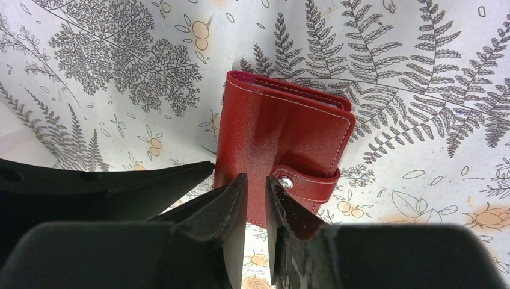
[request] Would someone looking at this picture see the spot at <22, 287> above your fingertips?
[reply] No.
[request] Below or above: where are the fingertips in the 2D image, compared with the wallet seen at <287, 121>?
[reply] In the 2D image, the fingertips are below the wallet seen at <287, 121>.
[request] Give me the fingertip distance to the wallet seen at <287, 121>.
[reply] That's about 1.5 inches.
